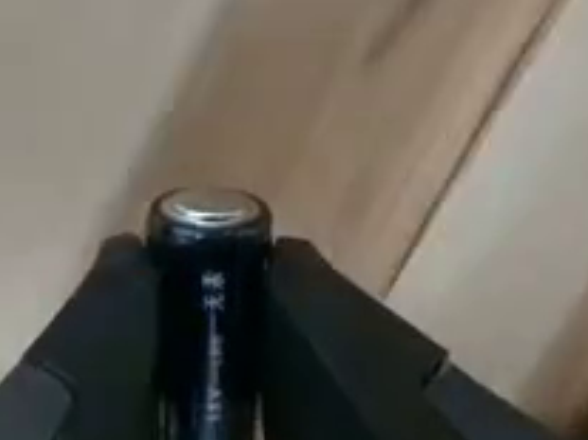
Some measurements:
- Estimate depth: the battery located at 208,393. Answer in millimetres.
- about 97 mm
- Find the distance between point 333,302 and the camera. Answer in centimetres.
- about 9.1 cm
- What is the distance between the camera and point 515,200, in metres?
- about 0.140 m
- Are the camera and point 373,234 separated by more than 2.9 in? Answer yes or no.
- yes
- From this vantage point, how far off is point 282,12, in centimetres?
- about 12.3 cm
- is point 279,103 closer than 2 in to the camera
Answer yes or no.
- no
